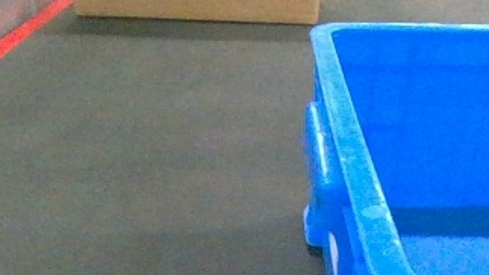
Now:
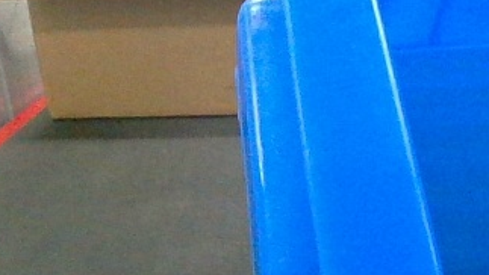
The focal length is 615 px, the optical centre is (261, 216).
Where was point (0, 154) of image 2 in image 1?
[29, 45]
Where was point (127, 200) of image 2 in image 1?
[159, 90]
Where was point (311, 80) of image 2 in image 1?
moved
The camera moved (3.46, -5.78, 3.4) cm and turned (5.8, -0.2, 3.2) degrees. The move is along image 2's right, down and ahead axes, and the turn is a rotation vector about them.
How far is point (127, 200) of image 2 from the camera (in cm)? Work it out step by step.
Match in image 1: (159, 90)
Lens distortion: small
Corrected for the turn = (159, 90) rotated by (-5.8, 0.2, -3.2) degrees = (158, 159)
Disparity in y = 159 - 200 = -41 px
Pixels from centre = 159 - 216 = -57 px
Depth = (focal length × move down - pixels from centre × move ahead) / disparity = (615 × (-5.78) - (-57) × 3.4) / (-41) = (-3554.7 - (-193.8)) / (-41) = -3360.9 / (-41) = 82.0 cm
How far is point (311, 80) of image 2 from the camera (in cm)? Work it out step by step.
Match in image 1: it moved, so can't triangulate
Estimated depth ≈ 8.8 cm
